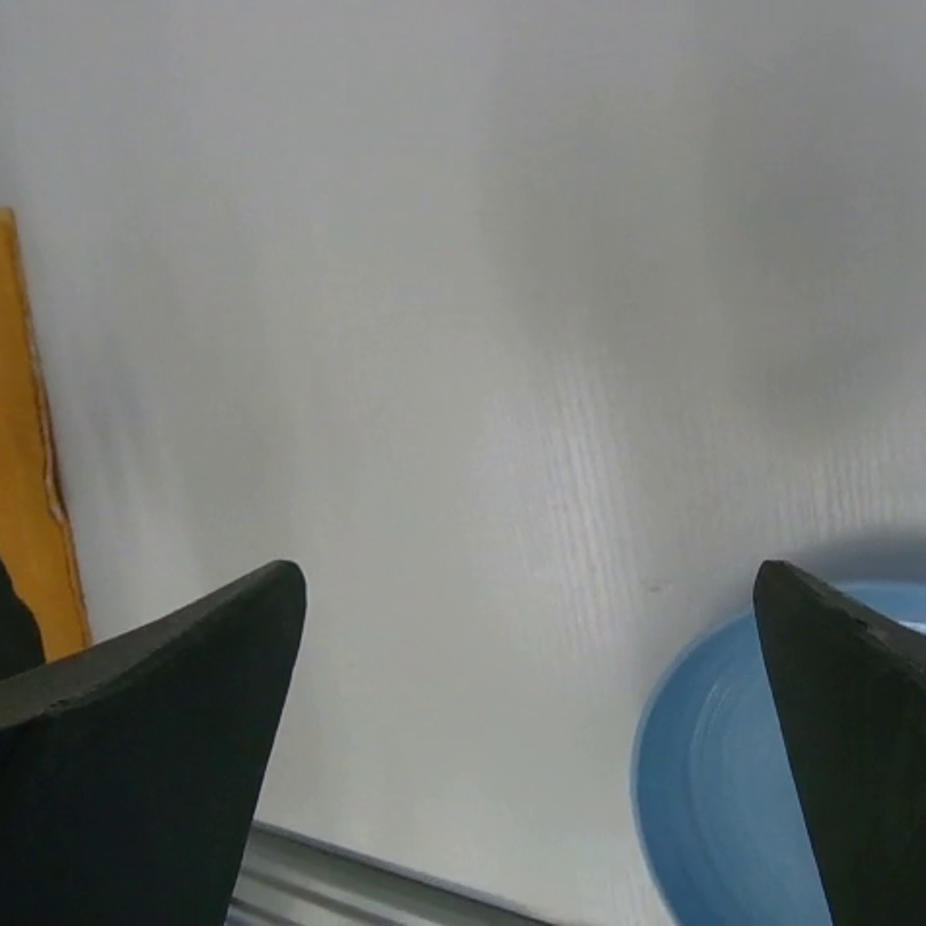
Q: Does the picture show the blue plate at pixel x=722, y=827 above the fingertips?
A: No.
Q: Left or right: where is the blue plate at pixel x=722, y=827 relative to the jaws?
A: Right.
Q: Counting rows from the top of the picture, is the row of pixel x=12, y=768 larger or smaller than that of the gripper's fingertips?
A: Larger.
